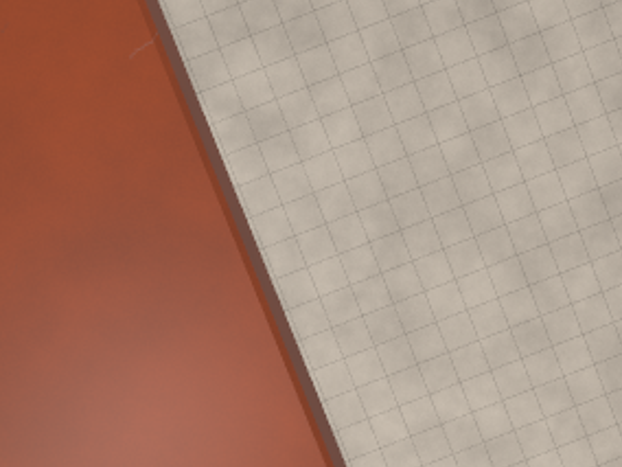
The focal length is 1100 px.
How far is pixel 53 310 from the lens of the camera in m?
0.344

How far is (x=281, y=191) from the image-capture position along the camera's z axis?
108.2 cm

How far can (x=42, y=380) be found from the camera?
34.7cm

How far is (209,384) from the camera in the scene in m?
0.345
